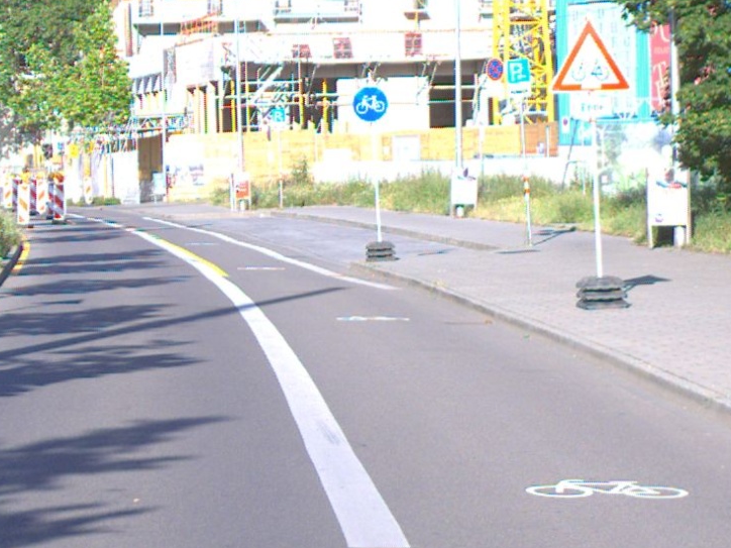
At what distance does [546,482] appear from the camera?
17380mm

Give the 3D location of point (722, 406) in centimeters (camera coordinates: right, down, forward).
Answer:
(230, 85, 2245)

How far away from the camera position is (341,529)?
49.2 feet

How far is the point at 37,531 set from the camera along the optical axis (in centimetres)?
1485

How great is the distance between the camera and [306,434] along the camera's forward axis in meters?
20.4

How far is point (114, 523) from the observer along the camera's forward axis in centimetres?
1511

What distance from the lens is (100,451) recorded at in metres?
19.2

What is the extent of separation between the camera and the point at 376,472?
1789 cm

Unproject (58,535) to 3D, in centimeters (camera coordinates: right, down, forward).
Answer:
(-131, 111, 1472)

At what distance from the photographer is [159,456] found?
1896 cm

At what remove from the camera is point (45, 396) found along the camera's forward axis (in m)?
23.6
